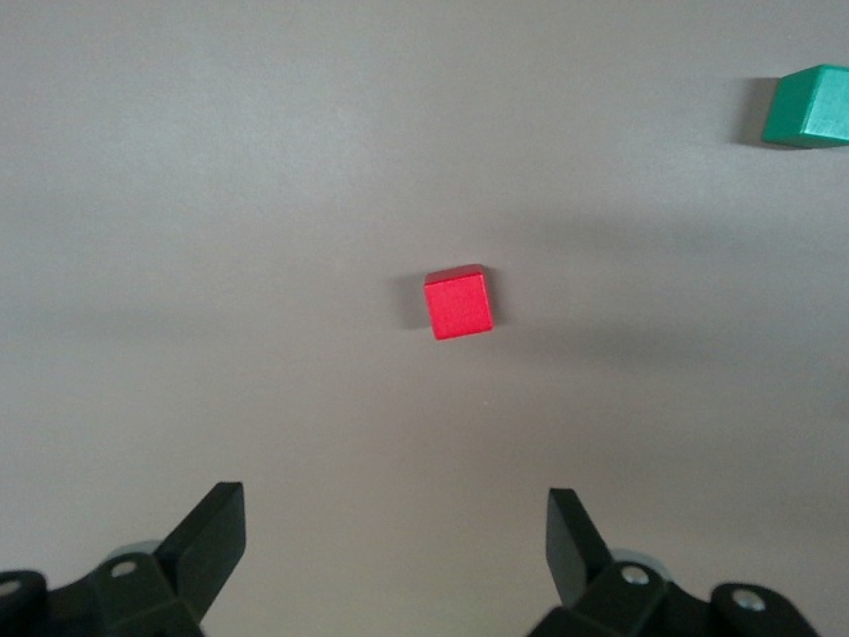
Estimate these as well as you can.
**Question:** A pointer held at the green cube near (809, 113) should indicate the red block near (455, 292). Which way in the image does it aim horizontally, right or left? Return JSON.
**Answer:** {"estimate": "left"}

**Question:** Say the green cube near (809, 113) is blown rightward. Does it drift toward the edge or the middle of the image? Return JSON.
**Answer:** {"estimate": "the edge"}

